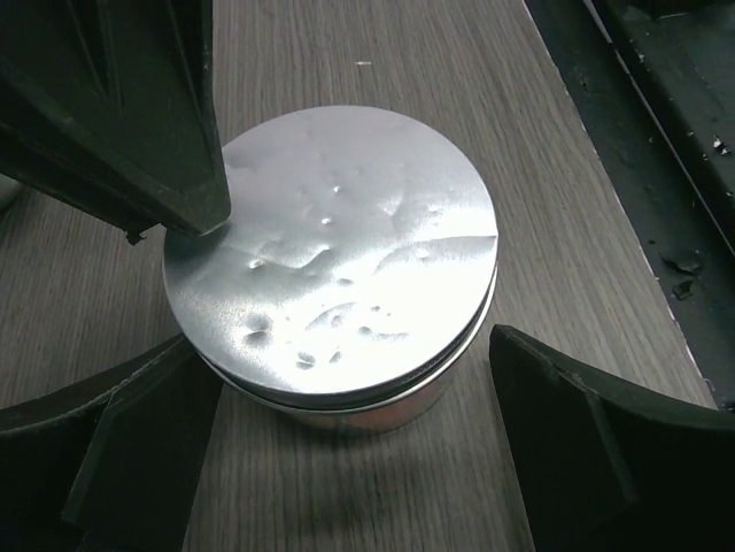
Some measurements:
From fingertips to the lid at (x=348, y=267), what's the distance? Reply in plain English.
The lid at (x=348, y=267) sits 0.049 m from the gripper's fingertips.
